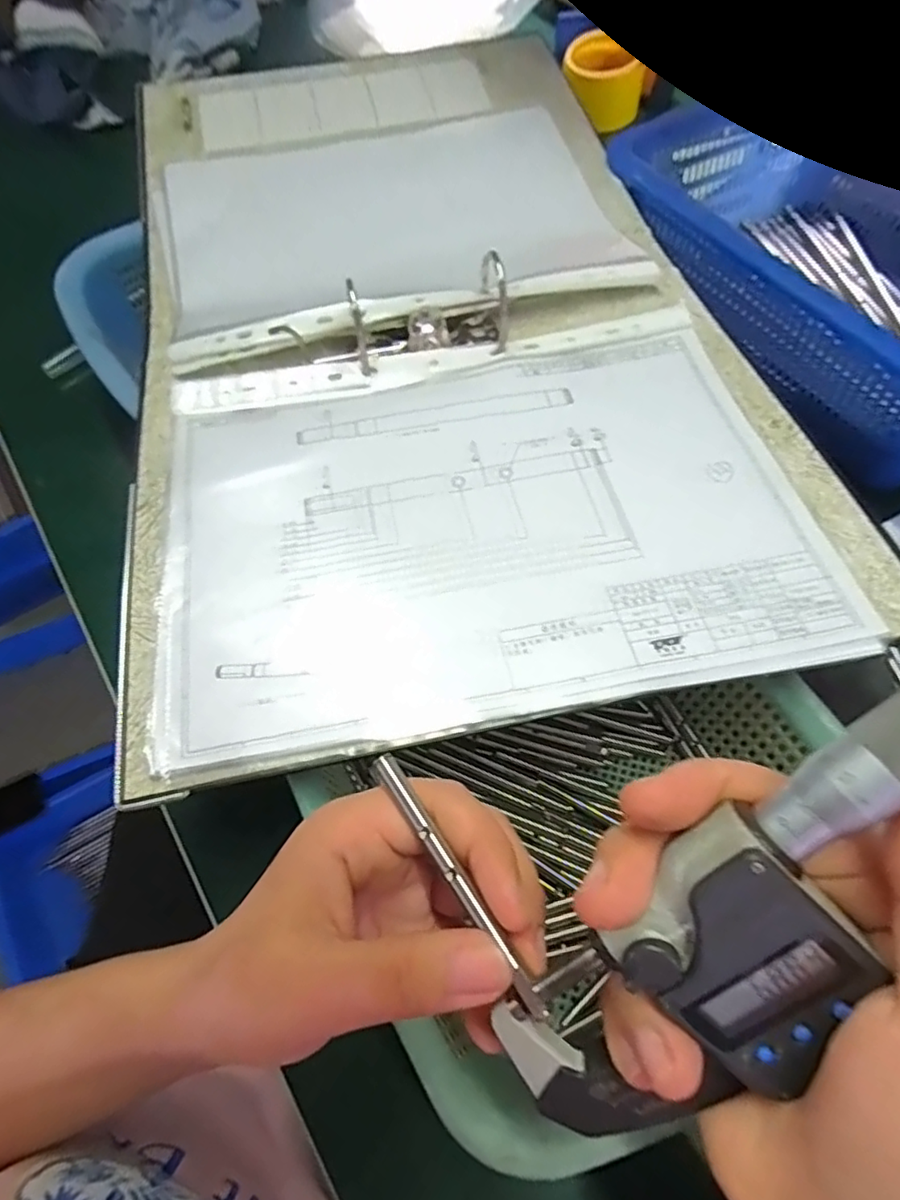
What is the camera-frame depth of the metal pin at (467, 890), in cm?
16.9
